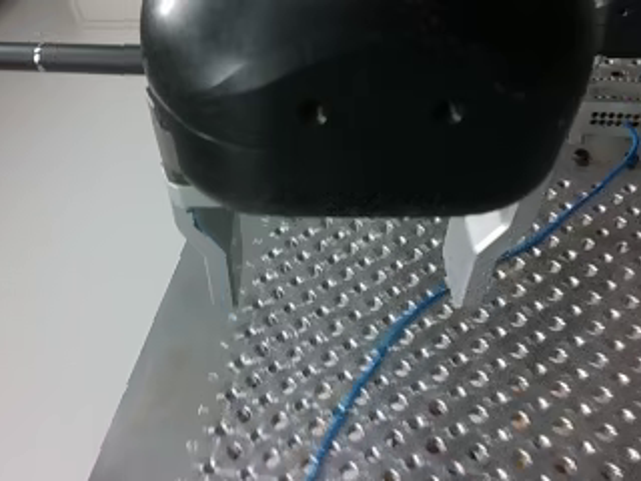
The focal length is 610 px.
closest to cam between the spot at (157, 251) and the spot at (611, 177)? The spot at (611, 177).
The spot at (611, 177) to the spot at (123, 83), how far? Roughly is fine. Approx. 1.6 m.
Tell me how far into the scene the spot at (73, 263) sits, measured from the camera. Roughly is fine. Approx. 1.4 m.
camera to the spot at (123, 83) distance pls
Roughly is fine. Approx. 1.7 m.
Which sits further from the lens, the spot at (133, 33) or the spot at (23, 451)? The spot at (133, 33).
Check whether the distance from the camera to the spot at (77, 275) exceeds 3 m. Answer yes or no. No.
